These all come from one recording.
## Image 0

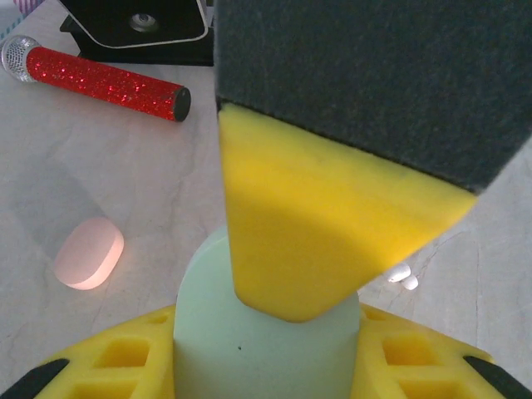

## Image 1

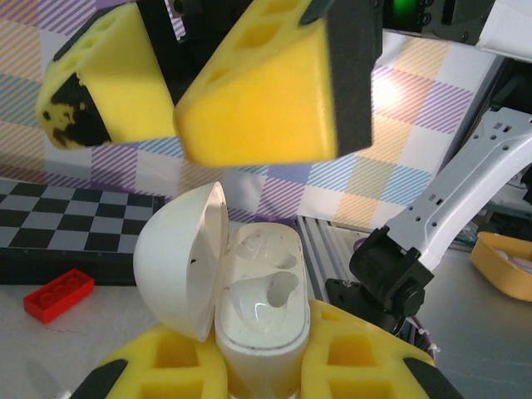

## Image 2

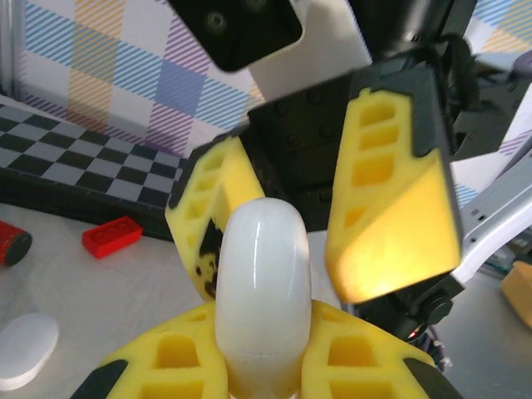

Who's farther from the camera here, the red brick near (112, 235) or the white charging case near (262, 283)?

red brick

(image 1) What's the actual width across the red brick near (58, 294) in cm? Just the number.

3.7

